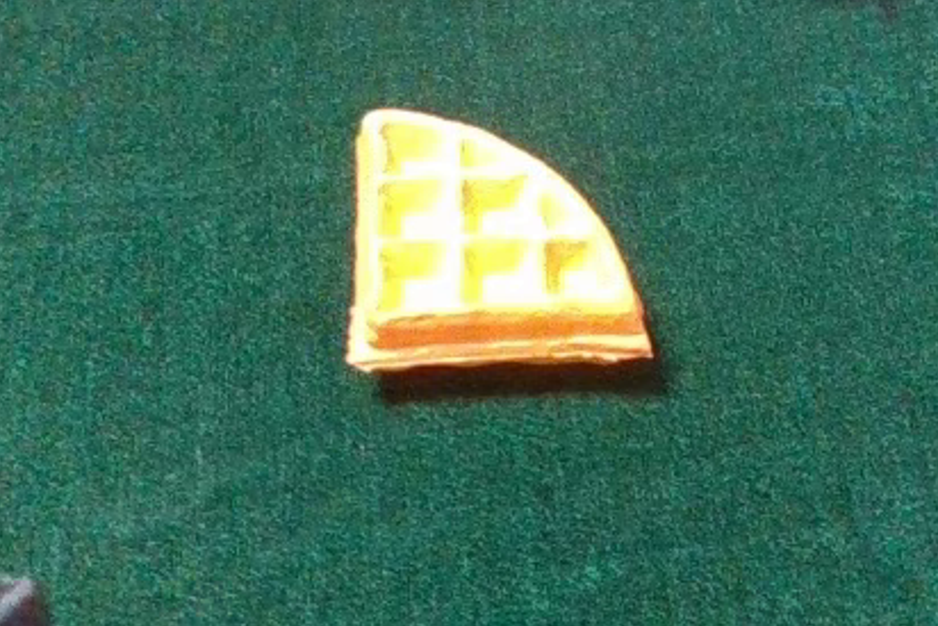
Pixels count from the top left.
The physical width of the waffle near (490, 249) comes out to 8 centimeters.
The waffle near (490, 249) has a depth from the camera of 40 centimeters.
